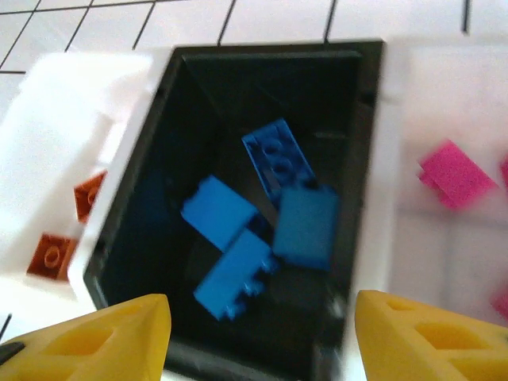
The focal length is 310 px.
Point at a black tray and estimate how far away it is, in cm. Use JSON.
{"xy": [221, 93], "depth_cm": 20.0}
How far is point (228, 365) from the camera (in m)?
0.149
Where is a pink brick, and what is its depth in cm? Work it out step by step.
Pixel: (450, 174)
Edge pixels: (432, 153), (475, 200)
Apparent size = sqrt((475 - 432)**2 + (200 - 153)**2) = 64 px
Real size ~ 3.1 cm
Distance = focal length * real size / apparent size = 310 * 3.1 / 64 = 15.0 cm
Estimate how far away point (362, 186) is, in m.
0.126
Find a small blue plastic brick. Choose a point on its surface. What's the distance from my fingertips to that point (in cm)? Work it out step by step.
Where the fingertips would meet: pixel (260, 309), depth ~ 9.3 cm
Small blue plastic brick: pixel (230, 279), depth ~ 17.3 cm
Ahead = object depth - fingertip depth = 17.3 - 9.3 = 8.0 cm
Right of the fingertips ~ -1.5 cm
Down from the fingertips ~ 1.3 cm
Straight-line distance = sqrt(ahead**2 + right**2 + down**2) = sqrt(8.0**2 + (-1.5)**2 + 1.3**2) = 8.2 cm
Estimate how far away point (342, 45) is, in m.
0.153
